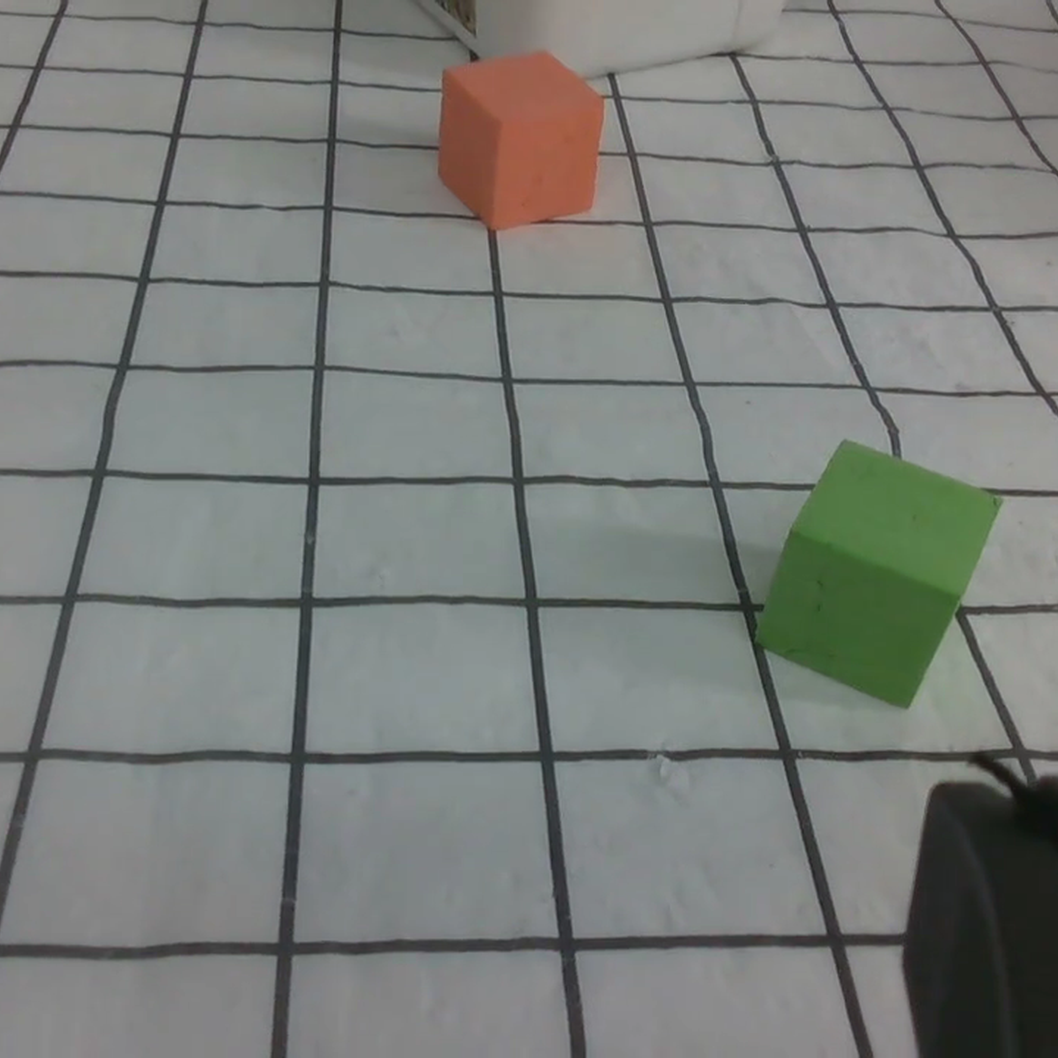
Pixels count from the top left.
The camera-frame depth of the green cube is eleven inches.
